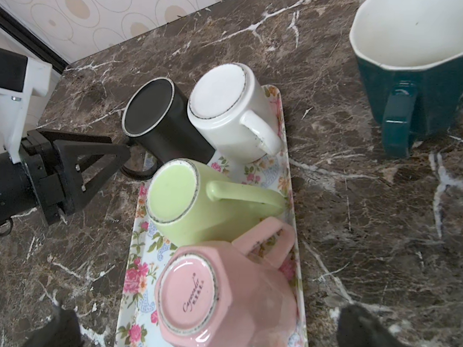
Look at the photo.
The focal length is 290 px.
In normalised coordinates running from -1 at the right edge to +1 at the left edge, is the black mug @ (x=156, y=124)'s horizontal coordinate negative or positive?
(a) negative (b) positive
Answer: b
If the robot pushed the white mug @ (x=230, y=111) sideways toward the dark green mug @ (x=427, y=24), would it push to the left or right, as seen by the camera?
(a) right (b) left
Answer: a
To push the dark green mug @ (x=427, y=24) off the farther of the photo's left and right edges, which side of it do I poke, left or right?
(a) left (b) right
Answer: b
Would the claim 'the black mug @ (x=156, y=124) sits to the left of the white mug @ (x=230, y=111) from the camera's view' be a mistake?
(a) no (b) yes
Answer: a
